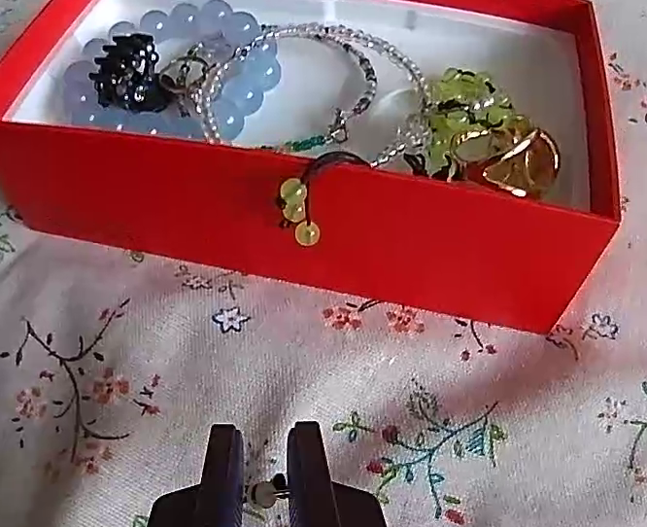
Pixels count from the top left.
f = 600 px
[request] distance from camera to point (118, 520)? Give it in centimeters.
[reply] approx. 13.8 cm
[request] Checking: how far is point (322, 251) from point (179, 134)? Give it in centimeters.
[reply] approx. 5.1 cm
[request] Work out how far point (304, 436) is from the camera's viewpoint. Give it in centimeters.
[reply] approx. 11.3 cm
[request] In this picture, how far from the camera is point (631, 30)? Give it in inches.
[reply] approx. 9.0 in
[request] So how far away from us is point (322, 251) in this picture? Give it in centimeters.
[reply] approx. 15.9 cm
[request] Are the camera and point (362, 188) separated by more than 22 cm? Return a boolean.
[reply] false
